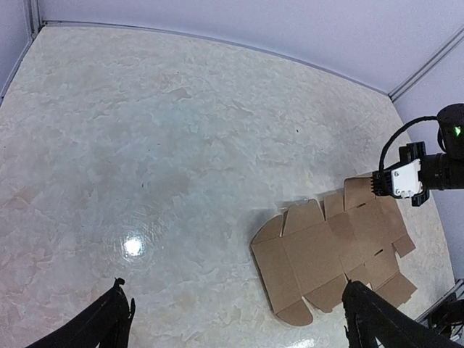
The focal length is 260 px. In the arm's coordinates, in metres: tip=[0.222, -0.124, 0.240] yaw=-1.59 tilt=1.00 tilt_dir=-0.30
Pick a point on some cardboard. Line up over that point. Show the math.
Cardboard: at (308, 250)
Spot straight below the gripper: (163, 297)
Error right in the image: about 0.225 m
Error up in the image: about 0.071 m
Image right, in the arm's axes = (cos(yaw), sin(yaw)) = (cos(-1.59), sin(-1.59)) = (-0.019, -1.000)
Image up, in the arm's axes = (-sin(yaw), cos(yaw)) = (1.000, -0.019)
Move = error right * image right + error up * image up = 0.225 * (-0.019, -1.000) + 0.071 * (1.000, -0.019) = (0.067, -0.226) m
Goal = tip + move = (0.222, -0.124) + (0.067, -0.226) = (0.289, -0.350) m
Length of the move = sqrt(0.067^2 + (-0.226)^2) = 0.236 m
Lined up before moving (within 0.02 m)? 0.236 >= 0.02, so no
